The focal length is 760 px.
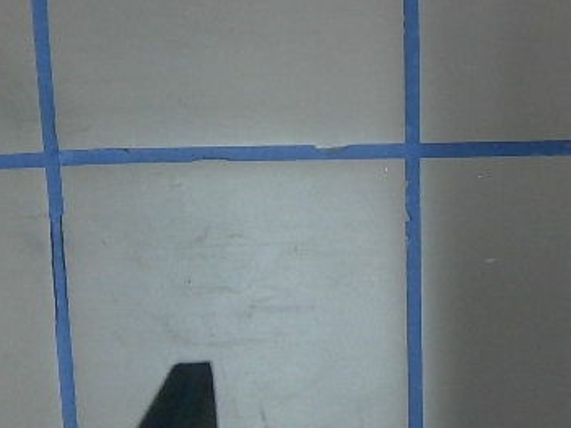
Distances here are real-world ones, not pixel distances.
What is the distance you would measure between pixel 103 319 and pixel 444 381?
0.786ft

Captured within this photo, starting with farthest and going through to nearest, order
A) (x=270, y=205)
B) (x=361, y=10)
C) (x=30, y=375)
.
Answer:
(x=30, y=375) → (x=270, y=205) → (x=361, y=10)

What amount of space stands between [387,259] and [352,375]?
8.5 centimetres

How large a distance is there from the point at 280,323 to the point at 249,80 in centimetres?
16.5

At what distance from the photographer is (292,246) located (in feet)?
1.70

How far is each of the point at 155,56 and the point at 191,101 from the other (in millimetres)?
37

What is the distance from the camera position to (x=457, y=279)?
503 millimetres

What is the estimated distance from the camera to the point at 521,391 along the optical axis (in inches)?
20.02

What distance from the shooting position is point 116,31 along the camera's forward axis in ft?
1.69

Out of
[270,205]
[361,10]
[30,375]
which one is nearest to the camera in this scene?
[361,10]

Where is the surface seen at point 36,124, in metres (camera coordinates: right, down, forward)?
(-0.165, -0.060, 0.535)

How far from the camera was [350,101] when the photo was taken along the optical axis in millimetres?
497

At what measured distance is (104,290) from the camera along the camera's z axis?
21.49 inches

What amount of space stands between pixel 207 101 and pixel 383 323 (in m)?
0.19

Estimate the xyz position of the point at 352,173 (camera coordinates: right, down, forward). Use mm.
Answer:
(44, -27, 504)

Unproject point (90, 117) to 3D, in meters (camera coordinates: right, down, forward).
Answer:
(-0.129, -0.064, 0.528)

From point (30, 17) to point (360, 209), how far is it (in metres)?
0.25

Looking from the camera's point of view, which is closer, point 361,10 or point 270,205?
point 361,10

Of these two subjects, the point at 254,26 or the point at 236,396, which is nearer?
the point at 254,26

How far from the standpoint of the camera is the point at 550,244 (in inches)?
19.27

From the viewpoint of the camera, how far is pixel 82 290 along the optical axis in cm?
54.9

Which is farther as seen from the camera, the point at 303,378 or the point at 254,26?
the point at 303,378

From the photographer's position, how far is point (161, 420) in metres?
0.12
